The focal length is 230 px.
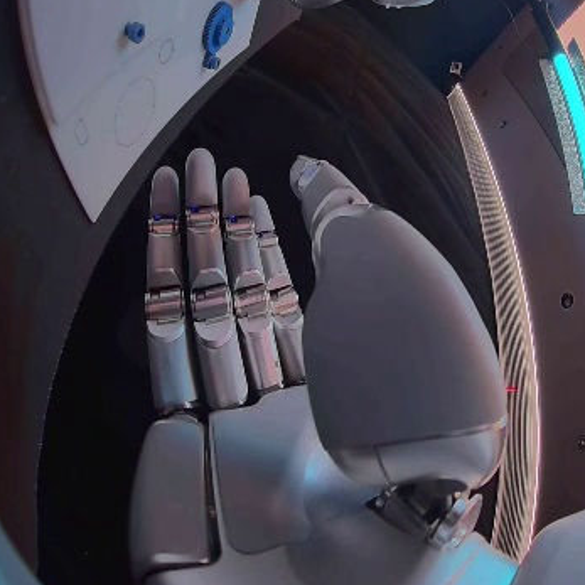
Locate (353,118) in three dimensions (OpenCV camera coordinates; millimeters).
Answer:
(249, -590, 825)

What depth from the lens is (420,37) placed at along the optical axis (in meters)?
1.440

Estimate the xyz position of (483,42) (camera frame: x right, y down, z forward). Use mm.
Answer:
(1917, -2008, 1175)

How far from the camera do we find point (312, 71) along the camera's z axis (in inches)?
30.63

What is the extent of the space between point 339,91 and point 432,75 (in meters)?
1.951

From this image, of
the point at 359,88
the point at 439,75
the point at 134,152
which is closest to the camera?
the point at 134,152

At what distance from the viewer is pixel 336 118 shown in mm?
765

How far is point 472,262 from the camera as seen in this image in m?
1.064

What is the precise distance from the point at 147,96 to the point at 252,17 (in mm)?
263

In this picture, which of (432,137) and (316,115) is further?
(432,137)

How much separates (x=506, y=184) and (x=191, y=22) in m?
1.926

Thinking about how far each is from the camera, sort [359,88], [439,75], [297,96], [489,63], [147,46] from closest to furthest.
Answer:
[147,46]
[297,96]
[359,88]
[489,63]
[439,75]

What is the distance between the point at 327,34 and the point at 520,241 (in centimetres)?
161.3

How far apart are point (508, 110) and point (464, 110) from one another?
0.551m

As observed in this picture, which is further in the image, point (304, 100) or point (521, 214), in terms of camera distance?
point (521, 214)

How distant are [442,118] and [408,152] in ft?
3.399

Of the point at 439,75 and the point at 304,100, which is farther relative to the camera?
the point at 439,75

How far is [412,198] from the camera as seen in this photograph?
2.970 ft

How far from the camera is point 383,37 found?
1447 mm

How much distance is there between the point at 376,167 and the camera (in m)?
0.825

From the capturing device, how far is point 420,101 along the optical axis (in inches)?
51.59

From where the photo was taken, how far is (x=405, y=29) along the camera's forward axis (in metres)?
1.431

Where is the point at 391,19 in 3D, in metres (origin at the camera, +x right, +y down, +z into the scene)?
(0.912, -2.118, 1.395)
